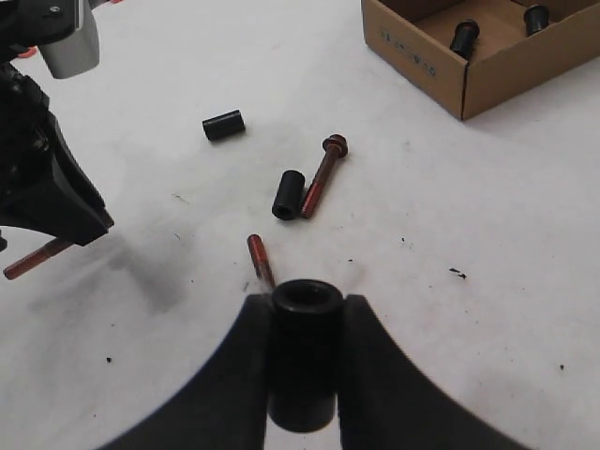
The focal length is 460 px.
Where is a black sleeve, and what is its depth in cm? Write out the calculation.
Position in the image: (306, 352)
Endpoints: (298, 432), (309, 279)
Apparent size = √((309 - 298)² + (432 - 279)²) = 153 px
True size ≈ 3.6 cm
Distance = focal length × true size / apparent size = 460 × 3.6 / 153 = 10.8 cm
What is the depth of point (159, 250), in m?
0.324
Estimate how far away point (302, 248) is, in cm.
30.3
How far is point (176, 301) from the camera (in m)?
0.293
